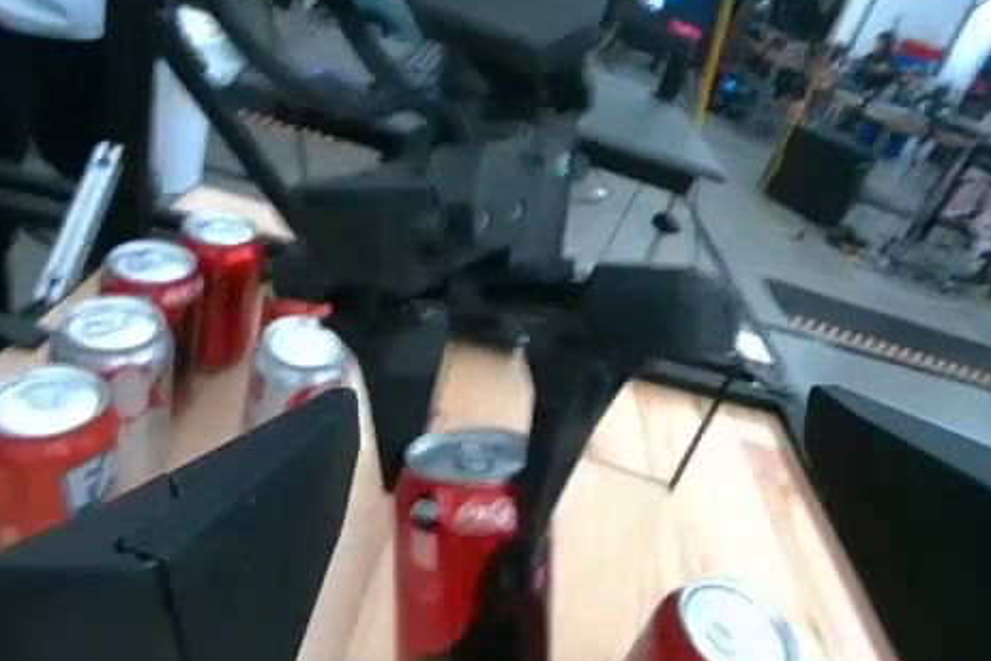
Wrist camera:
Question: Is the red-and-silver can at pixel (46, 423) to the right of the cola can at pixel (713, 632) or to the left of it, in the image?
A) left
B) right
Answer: A) left

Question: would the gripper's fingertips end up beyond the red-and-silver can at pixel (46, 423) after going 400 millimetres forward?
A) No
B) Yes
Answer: B) Yes

